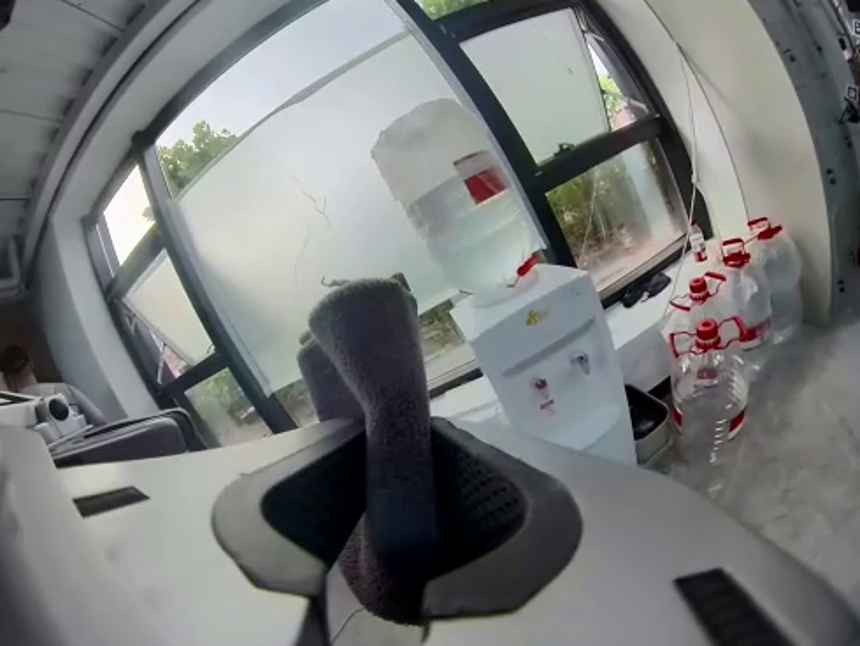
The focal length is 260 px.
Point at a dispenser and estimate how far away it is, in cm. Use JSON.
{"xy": [546, 357], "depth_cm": 54.9}
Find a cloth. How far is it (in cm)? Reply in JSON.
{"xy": [383, 427], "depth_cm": 9.0}
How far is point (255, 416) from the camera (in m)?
1.524
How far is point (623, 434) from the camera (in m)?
0.559
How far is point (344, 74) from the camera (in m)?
1.082
